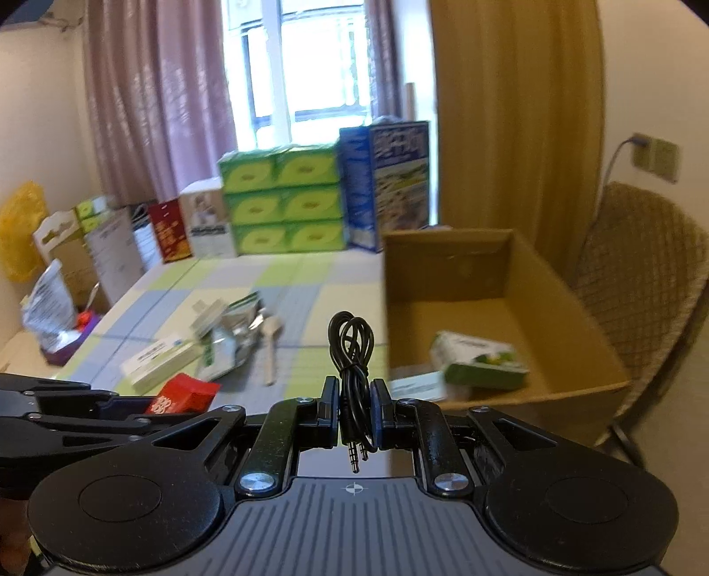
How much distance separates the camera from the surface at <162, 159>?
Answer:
1.459 m
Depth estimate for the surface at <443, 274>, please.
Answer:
0.520 m
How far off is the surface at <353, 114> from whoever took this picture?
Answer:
2.623 m
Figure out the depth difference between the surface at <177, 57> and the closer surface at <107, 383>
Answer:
0.745 m
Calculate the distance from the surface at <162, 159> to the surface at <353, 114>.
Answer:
1.814 m
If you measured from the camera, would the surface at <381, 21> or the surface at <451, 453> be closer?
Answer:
the surface at <451, 453>
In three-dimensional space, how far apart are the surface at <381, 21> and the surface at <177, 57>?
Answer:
1.042 m
